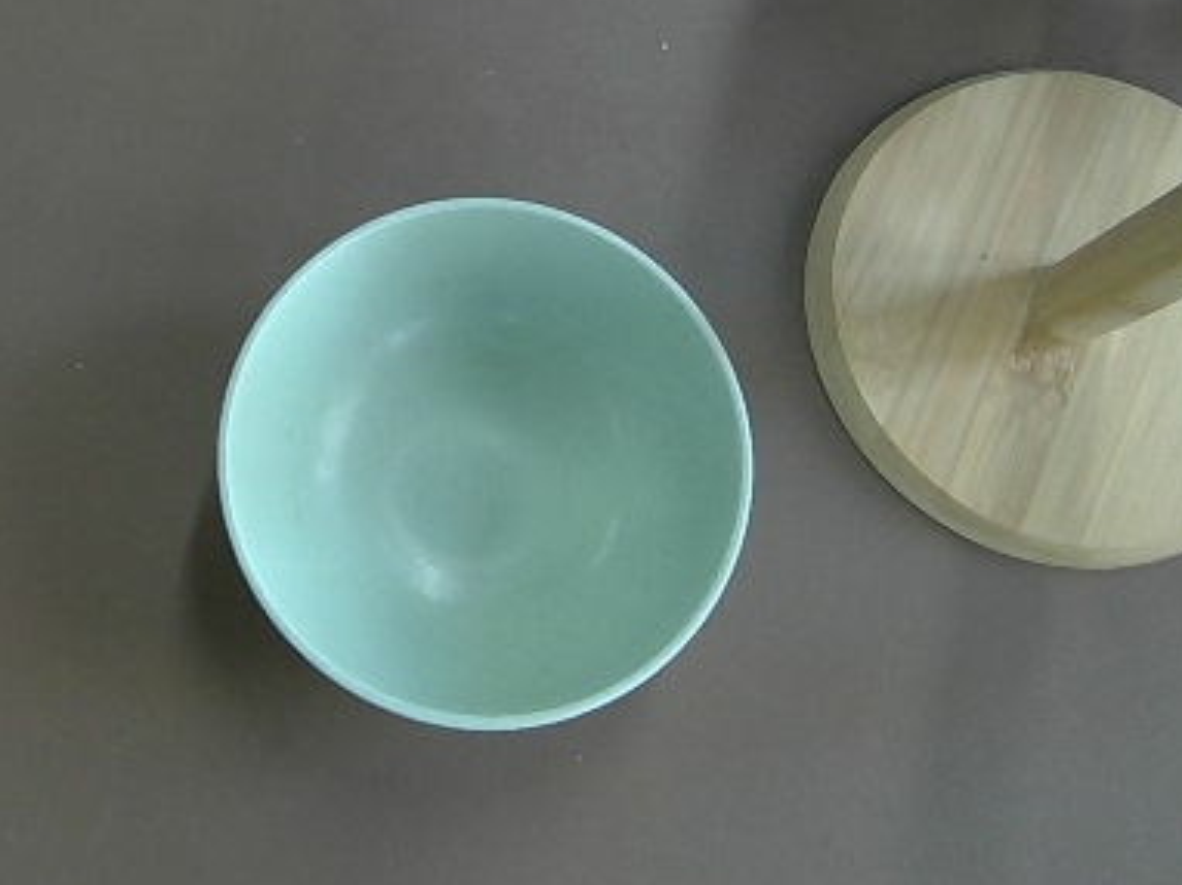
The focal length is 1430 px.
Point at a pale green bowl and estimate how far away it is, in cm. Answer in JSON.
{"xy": [484, 428], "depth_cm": 40.6}
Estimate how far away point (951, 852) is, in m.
0.388
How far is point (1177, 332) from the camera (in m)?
0.415
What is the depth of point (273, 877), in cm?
38.6
